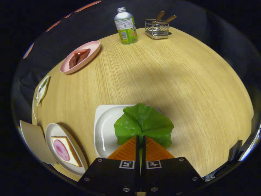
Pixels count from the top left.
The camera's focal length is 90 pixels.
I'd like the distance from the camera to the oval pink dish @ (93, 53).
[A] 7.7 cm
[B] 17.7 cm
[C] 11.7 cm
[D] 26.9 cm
D
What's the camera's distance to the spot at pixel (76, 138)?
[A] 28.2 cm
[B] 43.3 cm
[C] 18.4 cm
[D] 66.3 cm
C
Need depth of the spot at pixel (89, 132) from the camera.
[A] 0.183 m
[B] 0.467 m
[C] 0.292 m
A
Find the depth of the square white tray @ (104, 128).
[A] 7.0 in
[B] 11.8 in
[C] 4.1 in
A
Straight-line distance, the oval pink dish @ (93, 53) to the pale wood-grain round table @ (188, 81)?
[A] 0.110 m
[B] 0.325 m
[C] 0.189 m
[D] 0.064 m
B
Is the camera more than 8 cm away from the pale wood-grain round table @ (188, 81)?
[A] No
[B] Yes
B
